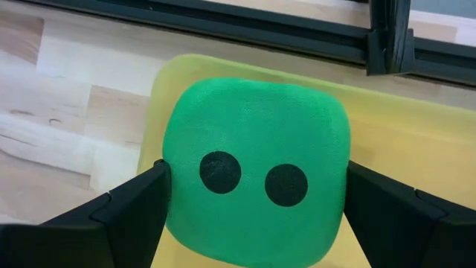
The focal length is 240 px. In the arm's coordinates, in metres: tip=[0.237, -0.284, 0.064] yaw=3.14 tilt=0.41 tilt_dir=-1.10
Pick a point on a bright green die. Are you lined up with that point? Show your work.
Bright green die: pixel (256, 140)
Where the gripper would land: (260, 174)
Offset right in the image ≈ -0.001 m
Offset up in the image ≈ 0.015 m
Image right, in the arm's axes = (cos(yaw), sin(yaw)) = (cos(3.14), sin(3.14)) = (-1.000, 0.002)
Image up, in the arm's axes = (-sin(yaw), cos(yaw)) = (-0.002, -1.000)
Move = offset right * image right + offset up * image up = -0.001 * (-1.000, 0.002) + 0.015 * (-0.002, -1.000) = (0.001, -0.015) m
Target = tip + move = (0.237, -0.284) + (0.001, -0.015) = (0.238, -0.299) m
Length of the move = sqrt(0.001^2 + (-0.015)^2) = 0.015 m
Lined up (within 0.02 m)? 0.015 < 0.02, so yes
